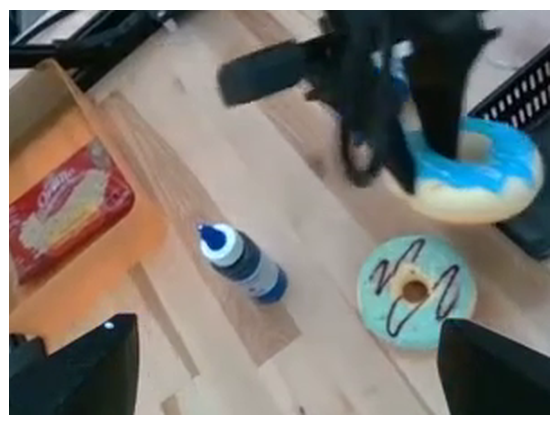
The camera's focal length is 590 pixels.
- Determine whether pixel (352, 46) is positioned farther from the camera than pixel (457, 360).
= yes
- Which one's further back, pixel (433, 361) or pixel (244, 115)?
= pixel (244, 115)
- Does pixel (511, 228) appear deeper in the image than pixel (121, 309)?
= no
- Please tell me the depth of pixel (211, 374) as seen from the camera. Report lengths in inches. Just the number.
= 18.5
